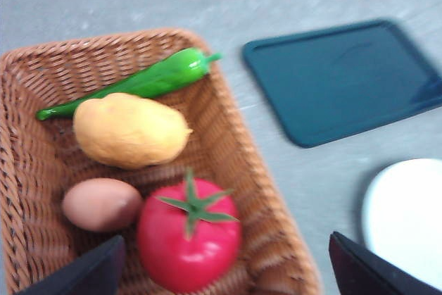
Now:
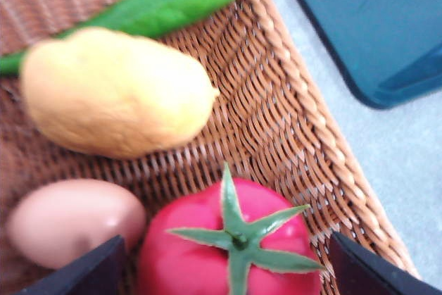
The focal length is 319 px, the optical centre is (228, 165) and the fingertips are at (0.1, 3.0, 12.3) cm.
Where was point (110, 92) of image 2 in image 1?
[126, 127]
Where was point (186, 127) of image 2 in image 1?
[169, 150]
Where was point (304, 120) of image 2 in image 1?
[241, 148]
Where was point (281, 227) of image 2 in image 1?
[219, 203]
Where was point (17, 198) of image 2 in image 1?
[63, 192]
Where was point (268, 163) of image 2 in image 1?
[223, 177]
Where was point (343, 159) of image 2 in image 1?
[262, 171]
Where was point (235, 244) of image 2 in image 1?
[192, 209]
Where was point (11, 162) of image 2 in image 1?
[59, 170]
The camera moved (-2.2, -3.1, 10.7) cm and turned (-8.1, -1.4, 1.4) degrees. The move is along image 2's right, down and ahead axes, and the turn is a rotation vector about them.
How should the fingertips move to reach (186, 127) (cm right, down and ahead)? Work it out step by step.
In image 1: (169, 150)
Lens distortion: small
Corrected for the turn = (169, 150) rotated by (8.1, 1.4, -1.4) degrees = (175, 106)
Shift in y = 106 - 127 = -21 px
Pixels from centre = 106 - 165 = -59 px
Depth = (focal length × move down - pixels from centre × move ahead) / shift = (319 × (-3.1) - (-59) × 10.7) / (-21) = (-988.9 - (-631.3)) / (-21) = -357.6 / (-21) = 17.0 cm
Right of the camera = (x - centre x) × depth / focal length = (186 - 228) × 17.0 / 319 = -2.2 cm
Down from the camera = (y - centre y) × depth / focal length = (127 - 165) × 17.0 / 319 = -2.0 cm
From the fingertips = (right, down, depth) - fingertips = (-2.2, -2.0, 17.0) - (0.1, 3.0, 12.3) = (-2.3, -5.0, 4.7) cm
Would closing now pinch that exact spot? no
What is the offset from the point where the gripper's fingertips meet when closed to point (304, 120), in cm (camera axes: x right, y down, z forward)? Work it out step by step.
In image 1: (241, 148)
Lens distortion: small
Corrected for the turn = (241, 148) rotated by (8.1, 1.4, -1.4) degrees = (248, 102)
Shift in x = 248 - 304 = -56 px
Pixels from centre = 248 - 228 = 20 px
Depth = (focal length × move right - pixels from centre × move ahead) / shift = (319 × (-2.2) - 20 × 10.7) / (-56) = (-701.8 - 214) / (-56) = -915.8 / (-56) = 16.4 cm
Right of the camera = (x - centre x) × depth / focal length = (304 - 228) × 16.4 / 319 = 3.9 cm
Down from the camera = (y - centre y) × depth / focal length = (120 - 165) × 16.4 / 319 = -2.3 cm
From the fingertips = (right, down, depth) - fingertips = (3.9, -2.3, 16.4) - (0.1, 3.0, 12.3) = (3.8, -5.3, 4.1) cm
Would closing now pinch that exact spot? no
